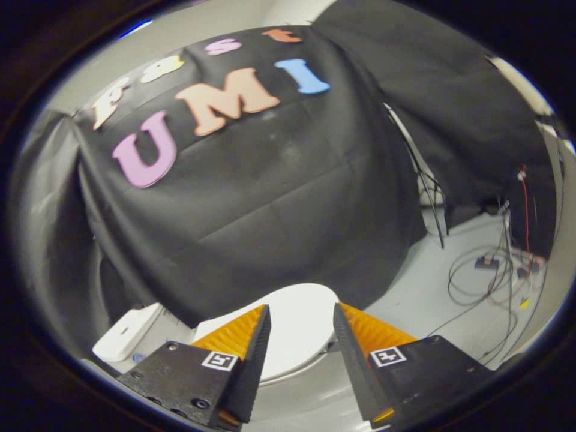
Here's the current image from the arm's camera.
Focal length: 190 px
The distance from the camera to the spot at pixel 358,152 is 24 inches.
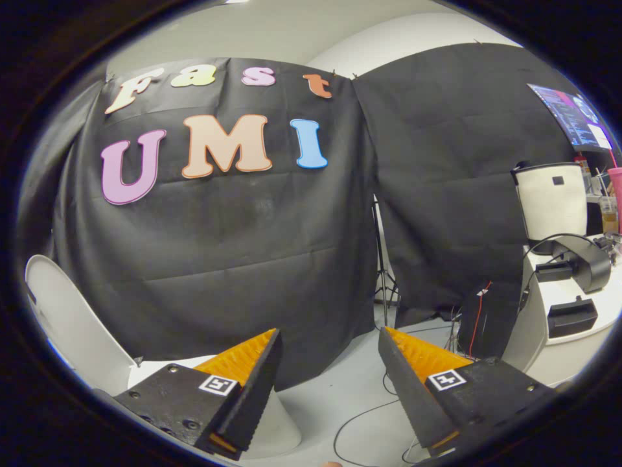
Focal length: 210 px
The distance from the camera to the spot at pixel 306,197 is 31 inches.
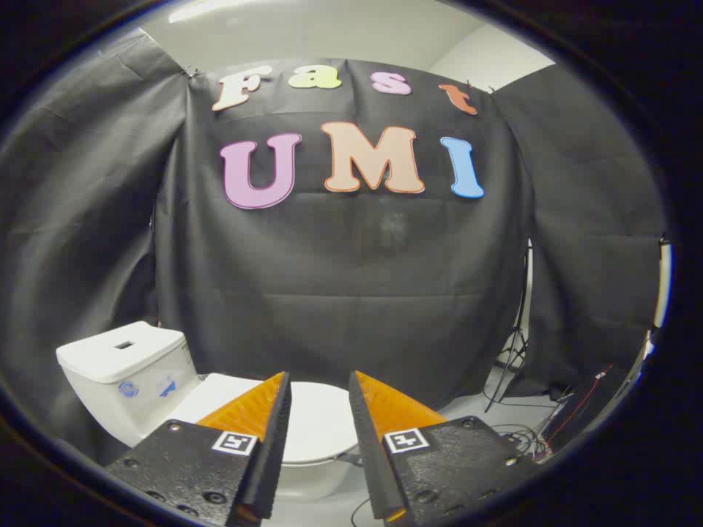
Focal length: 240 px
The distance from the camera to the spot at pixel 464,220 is 28 inches.
